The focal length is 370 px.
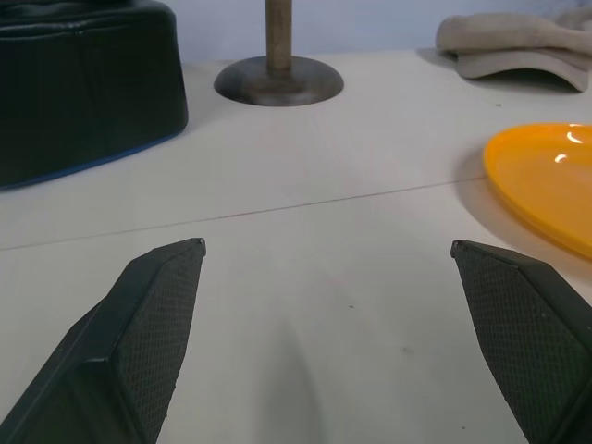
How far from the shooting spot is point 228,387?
156 mm

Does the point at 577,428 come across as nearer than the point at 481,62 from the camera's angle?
Yes

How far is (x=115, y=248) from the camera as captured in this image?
0.226 meters

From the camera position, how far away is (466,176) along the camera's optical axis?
0.969ft

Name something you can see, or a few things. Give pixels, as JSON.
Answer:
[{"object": "plate", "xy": [545, 180]}]

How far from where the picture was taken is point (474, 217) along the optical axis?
0.253m

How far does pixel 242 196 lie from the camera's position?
0.886ft

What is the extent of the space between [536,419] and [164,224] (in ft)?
0.740

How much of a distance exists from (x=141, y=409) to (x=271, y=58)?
438 millimetres

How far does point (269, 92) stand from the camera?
1.332ft

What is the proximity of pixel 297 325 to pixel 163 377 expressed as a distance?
0.116 meters

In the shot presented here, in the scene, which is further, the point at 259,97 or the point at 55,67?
the point at 259,97

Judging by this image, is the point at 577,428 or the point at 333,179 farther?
the point at 333,179

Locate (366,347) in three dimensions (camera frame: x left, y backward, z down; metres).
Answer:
(-0.033, -0.170, 0.058)

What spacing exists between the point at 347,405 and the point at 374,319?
0.046m

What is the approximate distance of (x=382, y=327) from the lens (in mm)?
178

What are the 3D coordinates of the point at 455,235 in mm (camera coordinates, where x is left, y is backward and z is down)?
(-103, -237, 8)

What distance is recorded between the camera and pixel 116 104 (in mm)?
292
